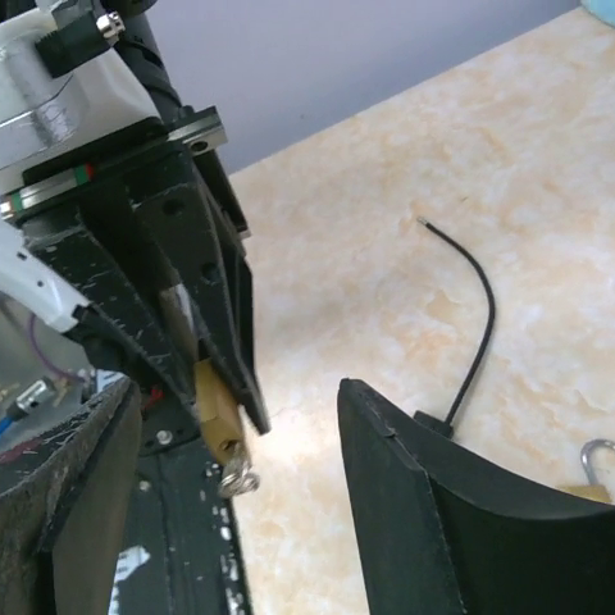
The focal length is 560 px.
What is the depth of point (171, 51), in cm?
66.6
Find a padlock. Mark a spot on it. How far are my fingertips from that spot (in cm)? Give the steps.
Where the fingertips would meet: at (243, 388), depth ~ 14.9 cm
Padlock: at (214, 413), depth ~ 20.9 cm
Ahead = object depth - fingertip depth = 20.9 - 14.9 = 6.0 cm
Right of the fingertips ~ -1.2 cm
Down from the fingertips ~ 1.8 cm
Distance = sqrt(ahead**2 + right**2 + down**2) = sqrt(6.0**2 + (-1.2)**2 + 1.8**2) = 6.4 cm
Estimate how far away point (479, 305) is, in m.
0.51
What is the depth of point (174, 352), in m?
0.22
